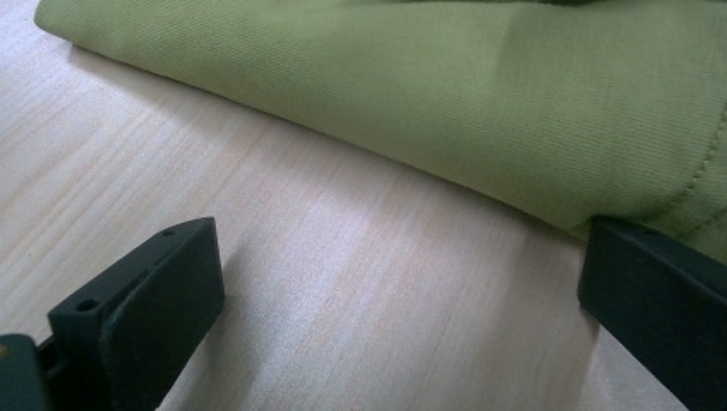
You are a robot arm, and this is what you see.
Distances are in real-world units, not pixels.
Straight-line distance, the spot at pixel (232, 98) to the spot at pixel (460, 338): 10.2 centimeters.
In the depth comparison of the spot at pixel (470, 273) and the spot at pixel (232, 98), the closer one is the spot at pixel (470, 273).
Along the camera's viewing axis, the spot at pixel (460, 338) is 9.5 centimeters out.
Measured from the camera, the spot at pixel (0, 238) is 10.5 centimeters away.
